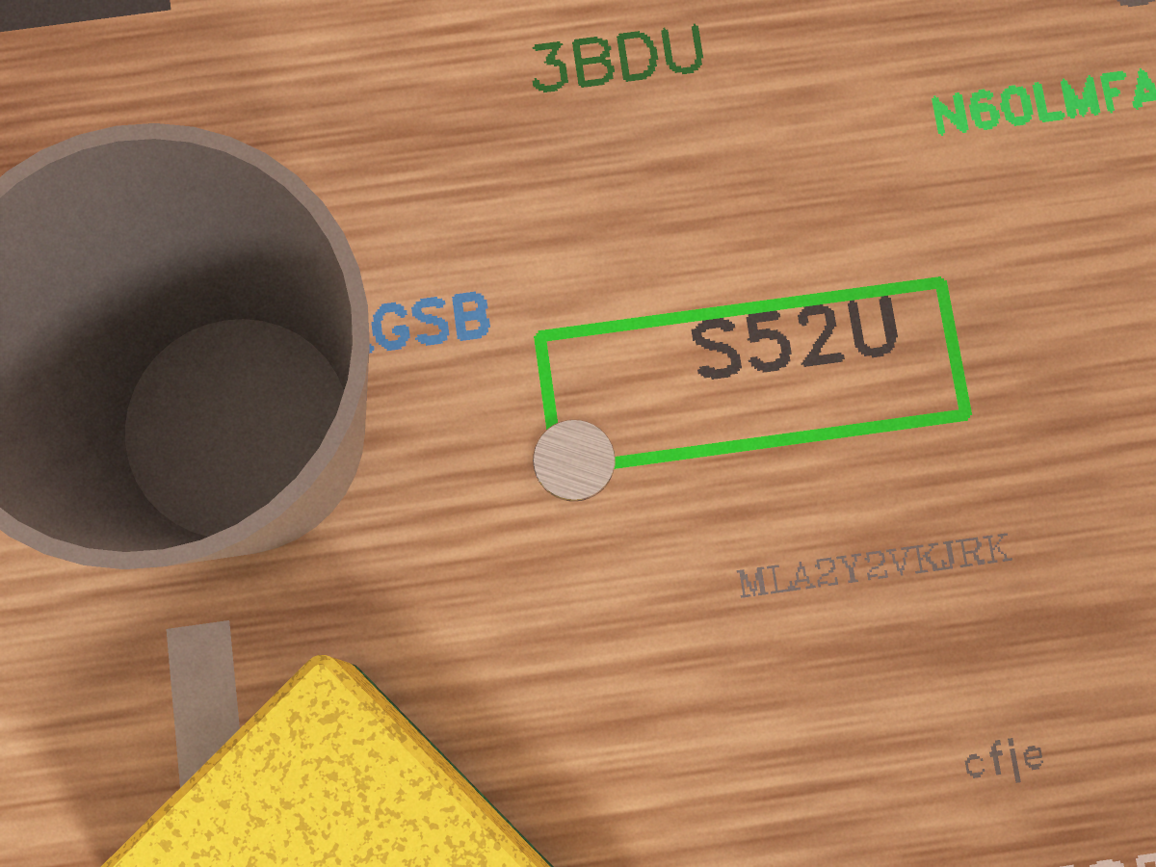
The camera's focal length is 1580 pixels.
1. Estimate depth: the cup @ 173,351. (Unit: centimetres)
around 36.0 centimetres
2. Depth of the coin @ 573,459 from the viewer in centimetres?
around 35.7 centimetres
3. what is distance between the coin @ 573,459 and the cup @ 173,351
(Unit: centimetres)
around 9.4 centimetres
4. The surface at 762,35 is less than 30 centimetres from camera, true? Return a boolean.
false
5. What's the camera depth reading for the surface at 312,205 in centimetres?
around 28.3 centimetres
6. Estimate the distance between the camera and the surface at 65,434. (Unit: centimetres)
around 32.7 centimetres
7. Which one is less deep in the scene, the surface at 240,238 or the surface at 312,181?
the surface at 240,238
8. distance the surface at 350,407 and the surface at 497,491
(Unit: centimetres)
around 8.6 centimetres
